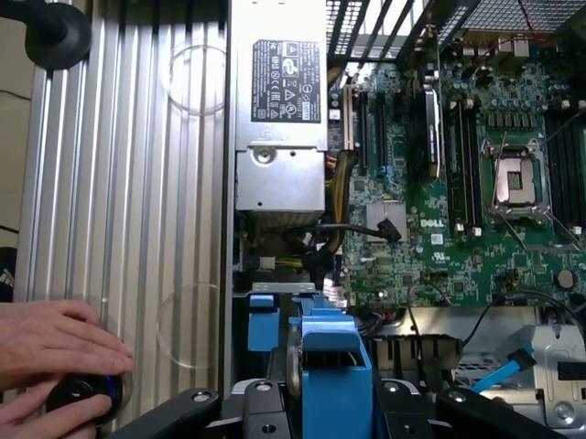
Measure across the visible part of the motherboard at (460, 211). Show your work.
True size ~ 30.3 cm
Edge pixels: (454, 47), (464, 306)
Size in pixels = sqrt((464 - 454)**2 + (306 - 47)**2) = 259 px
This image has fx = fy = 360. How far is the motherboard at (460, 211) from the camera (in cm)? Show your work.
Distance = focal length * true size / size in pixels = 360 * 30.3 / 259 = 42.1 cm
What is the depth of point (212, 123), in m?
0.436
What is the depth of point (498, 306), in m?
0.413
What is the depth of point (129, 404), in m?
0.393
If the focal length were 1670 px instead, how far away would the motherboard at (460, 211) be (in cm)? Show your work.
Distance = focal length * true size / size in pixels = 1670 * 30.3 / 259 = 195.4 cm
